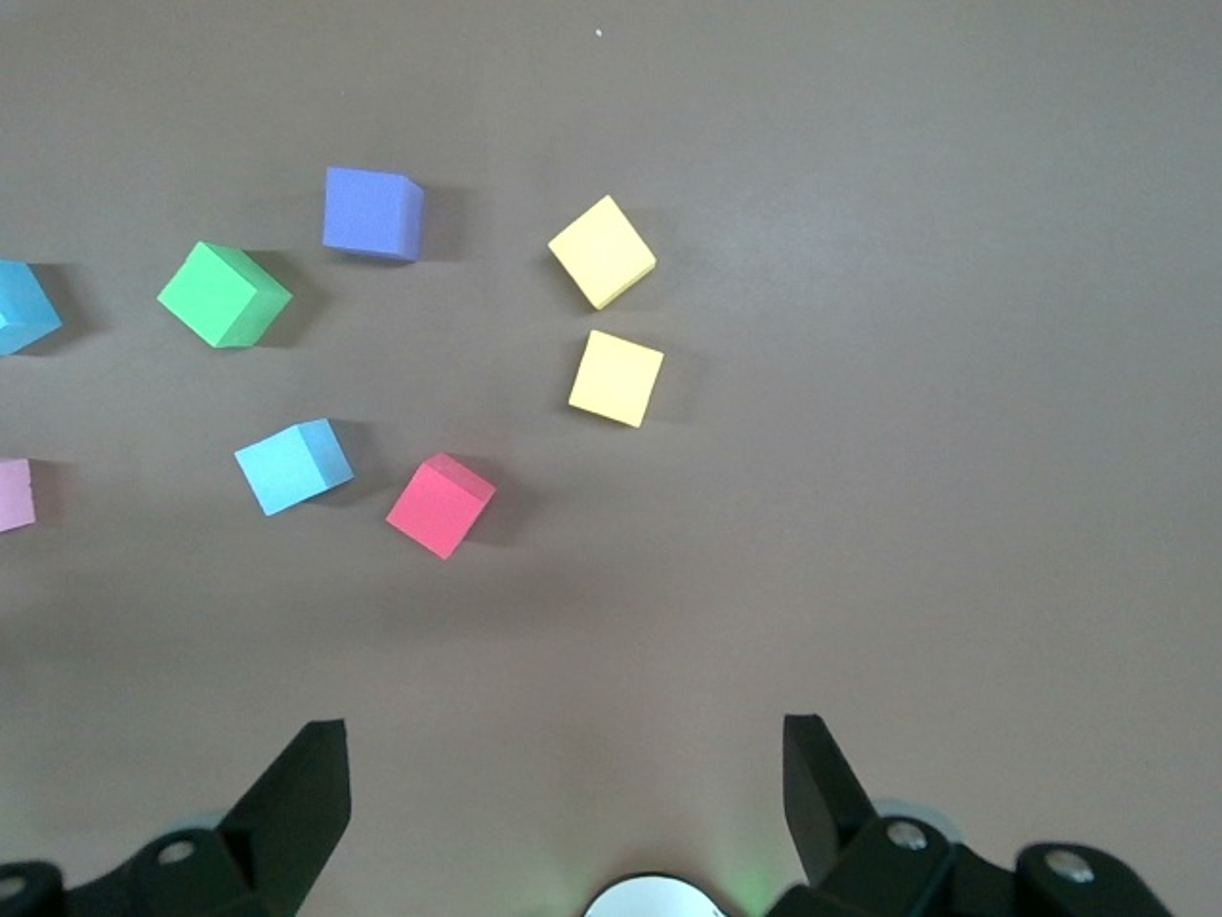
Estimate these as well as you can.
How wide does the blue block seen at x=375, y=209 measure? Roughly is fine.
Approx. 8 centimeters
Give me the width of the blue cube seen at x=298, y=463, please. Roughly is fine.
Approx. 8 centimeters
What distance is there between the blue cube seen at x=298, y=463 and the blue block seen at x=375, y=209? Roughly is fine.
Approx. 21 centimeters
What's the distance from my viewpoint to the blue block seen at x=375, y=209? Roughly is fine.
Approx. 58 centimeters
